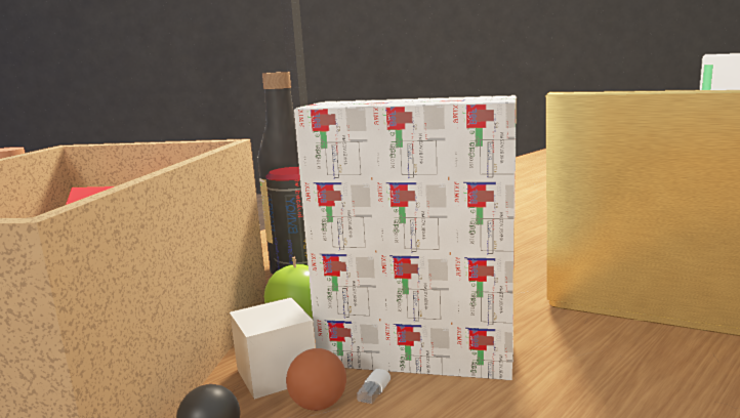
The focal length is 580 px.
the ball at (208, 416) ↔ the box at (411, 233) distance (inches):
7
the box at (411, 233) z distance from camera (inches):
17
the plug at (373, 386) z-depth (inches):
16
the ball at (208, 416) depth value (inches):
14
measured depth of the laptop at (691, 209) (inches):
18
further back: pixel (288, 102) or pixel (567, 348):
pixel (288, 102)
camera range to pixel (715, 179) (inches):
17
